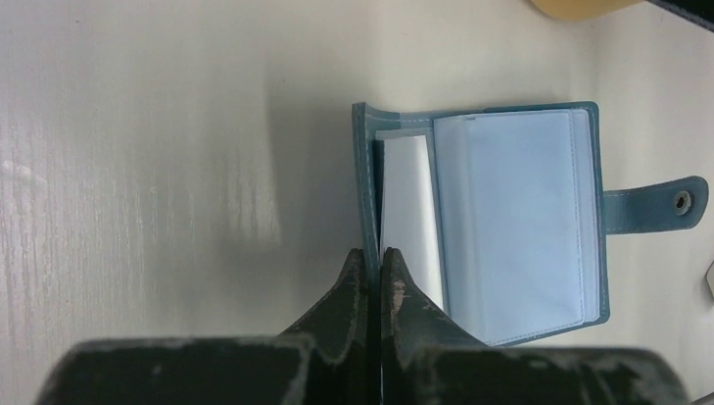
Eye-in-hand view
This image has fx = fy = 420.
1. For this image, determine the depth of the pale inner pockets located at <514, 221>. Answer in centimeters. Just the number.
17.2
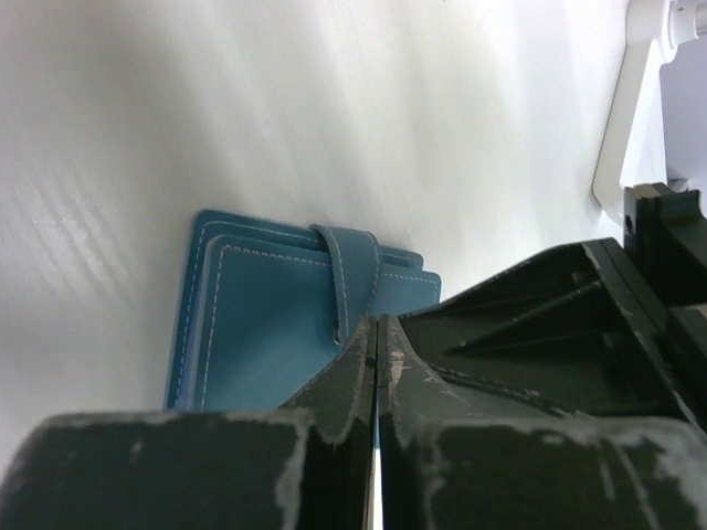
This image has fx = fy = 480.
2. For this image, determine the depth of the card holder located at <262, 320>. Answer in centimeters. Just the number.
14.7
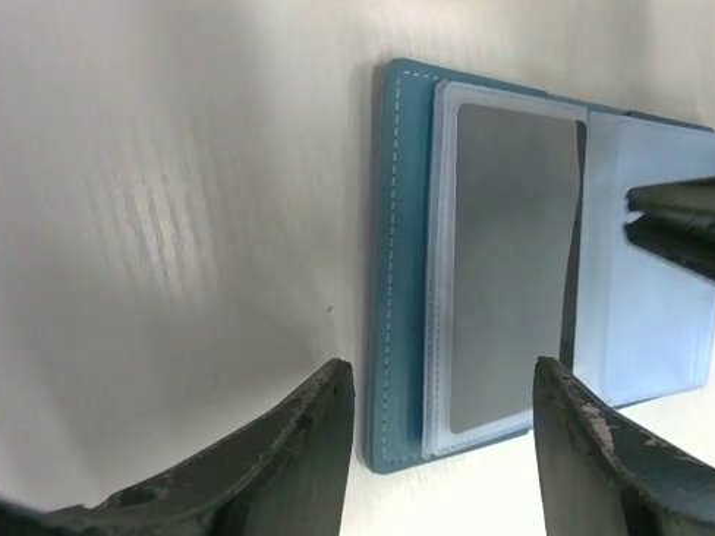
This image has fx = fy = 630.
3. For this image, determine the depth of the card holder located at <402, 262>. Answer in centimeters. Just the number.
15.7
